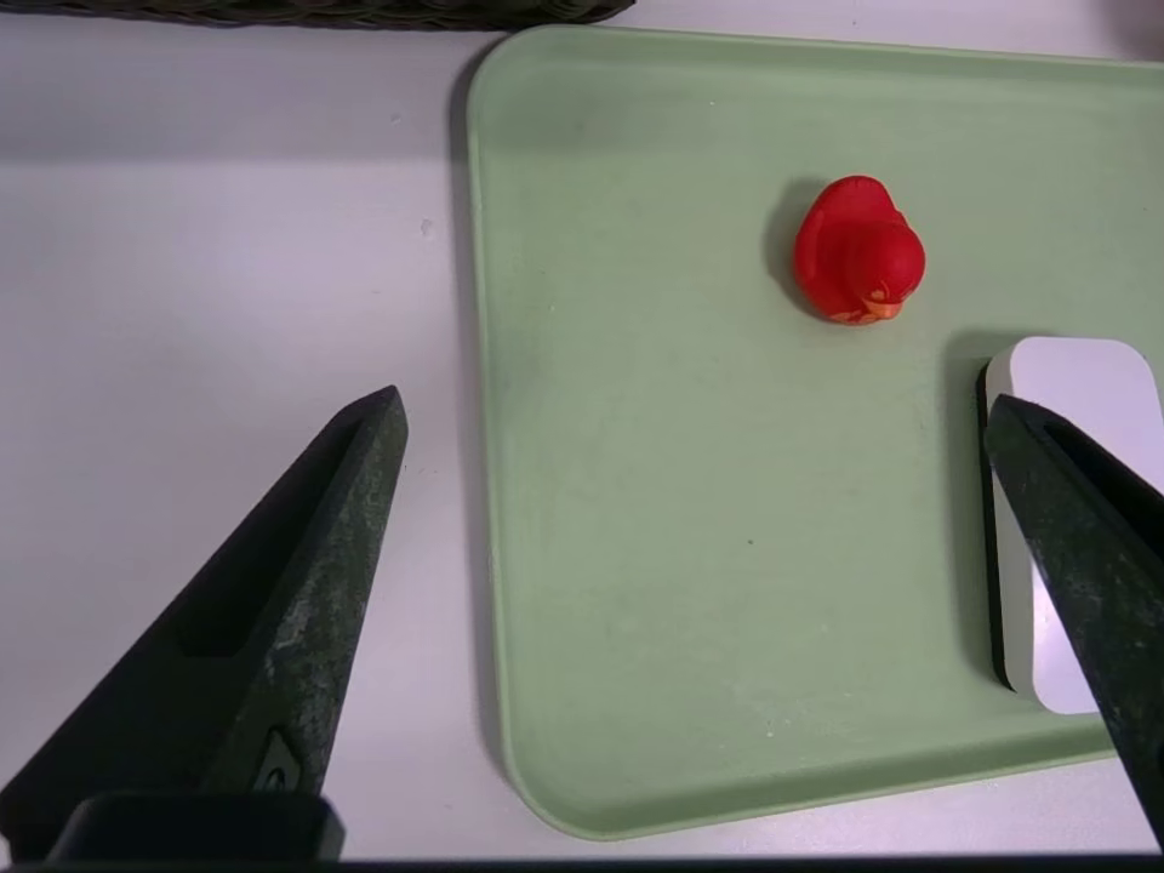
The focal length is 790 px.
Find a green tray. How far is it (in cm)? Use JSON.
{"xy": [650, 546], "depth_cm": 26.2}
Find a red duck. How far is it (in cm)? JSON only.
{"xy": [860, 252], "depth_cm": 25.4}
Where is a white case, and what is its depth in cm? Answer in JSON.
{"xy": [1087, 400], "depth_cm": 27.2}
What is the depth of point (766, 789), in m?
0.259
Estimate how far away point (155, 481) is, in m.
0.235
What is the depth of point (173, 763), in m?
0.063
